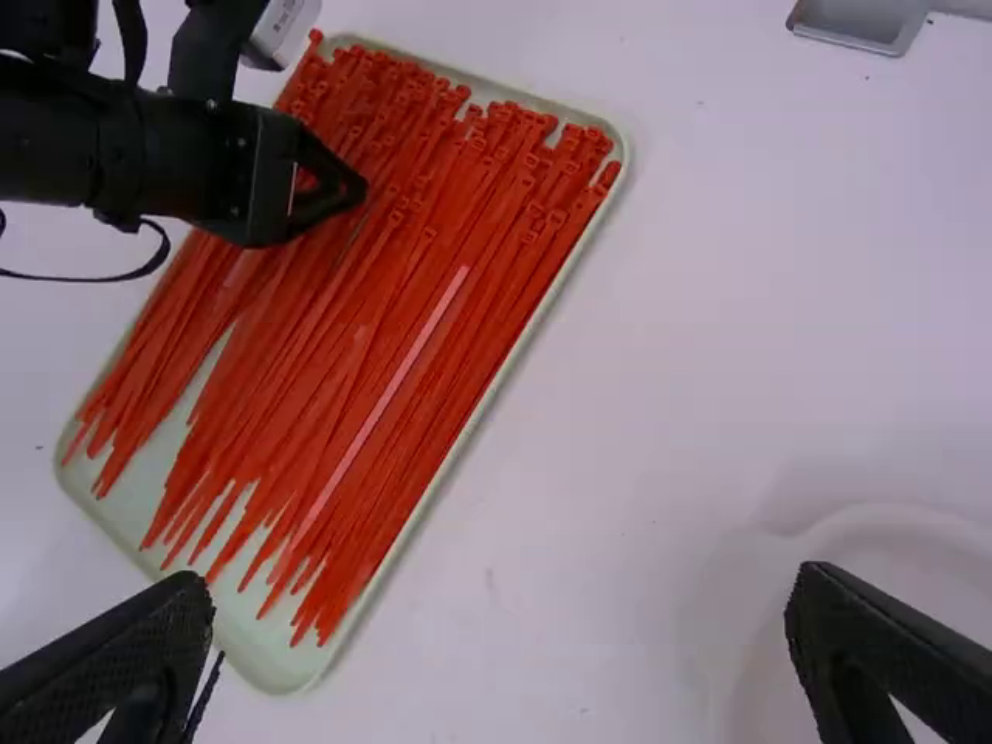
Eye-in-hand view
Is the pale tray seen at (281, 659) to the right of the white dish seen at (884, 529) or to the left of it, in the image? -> Left.
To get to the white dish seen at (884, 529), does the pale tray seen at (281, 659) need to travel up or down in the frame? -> Up.
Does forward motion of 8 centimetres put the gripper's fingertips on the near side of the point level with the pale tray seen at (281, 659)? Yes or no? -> Yes.
